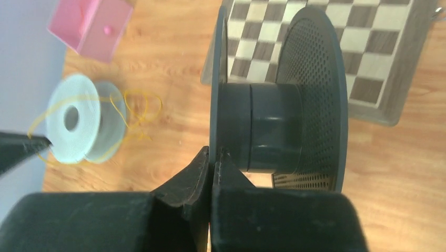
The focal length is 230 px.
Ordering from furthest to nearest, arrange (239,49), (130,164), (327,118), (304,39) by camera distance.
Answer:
(130,164) > (239,49) > (304,39) > (327,118)

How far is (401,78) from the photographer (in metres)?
0.26

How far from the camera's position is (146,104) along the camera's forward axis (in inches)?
18.94

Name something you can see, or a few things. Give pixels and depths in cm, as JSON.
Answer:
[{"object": "black spool", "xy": [274, 128], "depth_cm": 17.0}, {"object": "pale spool", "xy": [78, 126], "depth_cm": 47.2}]

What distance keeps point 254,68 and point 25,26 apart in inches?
25.08

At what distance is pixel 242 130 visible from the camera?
169mm

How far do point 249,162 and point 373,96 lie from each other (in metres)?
0.20

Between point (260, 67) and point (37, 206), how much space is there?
338 mm

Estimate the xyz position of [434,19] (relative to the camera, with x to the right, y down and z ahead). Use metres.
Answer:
(0.257, -0.126, 0.270)

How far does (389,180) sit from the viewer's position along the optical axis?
0.28 metres

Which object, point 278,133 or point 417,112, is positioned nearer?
point 278,133

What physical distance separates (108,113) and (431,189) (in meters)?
0.56

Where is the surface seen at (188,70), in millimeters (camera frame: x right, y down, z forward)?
(-62, -105, 437)

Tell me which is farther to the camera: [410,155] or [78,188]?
[78,188]

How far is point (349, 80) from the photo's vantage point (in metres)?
0.29

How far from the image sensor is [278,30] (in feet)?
1.10

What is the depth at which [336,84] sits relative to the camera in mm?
124

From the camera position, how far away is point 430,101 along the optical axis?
10.56 inches
